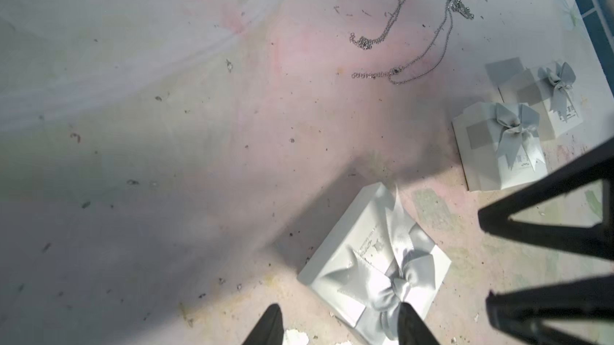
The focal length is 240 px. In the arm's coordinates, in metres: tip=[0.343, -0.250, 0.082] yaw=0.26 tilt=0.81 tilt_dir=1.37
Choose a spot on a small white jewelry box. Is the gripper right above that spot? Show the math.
Small white jewelry box: at (349, 254)
Spot straight below the gripper: (309, 287)
Offset right in the picture ≈ 0.022 m
Offset up in the picture ≈ 0.015 m
Picture right, in the arm's axes = (cos(yaw), sin(yaw)) = (cos(0.26), sin(0.26)) = (0.966, 0.257)
Picture up, in the arm's axes = (-sin(yaw), cos(yaw)) = (-0.257, 0.966)
Move = offset right * picture right + offset up * picture up = 0.022 * (0.966, 0.257) + 0.015 * (-0.257, 0.966) = (0.017, 0.020) m
Goal = tip + move = (0.343, -0.250) + (0.017, 0.020) = (0.360, -0.230) m
Distance to move = sqrt(0.017^2 + 0.020^2) = 0.026 m
Lined up (within 0.02 m)? 0.026 >= 0.02, so no
